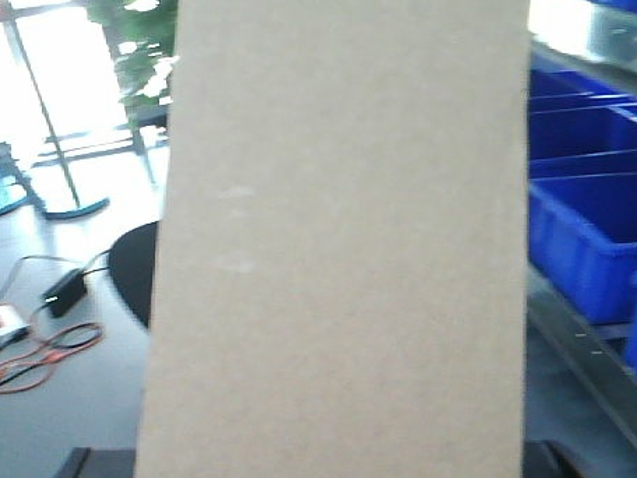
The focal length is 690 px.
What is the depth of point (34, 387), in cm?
195.6
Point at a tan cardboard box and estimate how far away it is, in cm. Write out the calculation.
Location: (337, 338)
Edge pixels: (153, 320), (524, 327)
Size in the image = sqrt((524 - 153)^2 + (327 - 320)^2) = 371 px
Actual size ≈ 4.4 cm
Depth = focal length * actual size / size in the image = 690 * 4.4 / 371 = 8.2 cm
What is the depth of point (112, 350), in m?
2.061
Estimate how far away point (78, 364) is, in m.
2.023
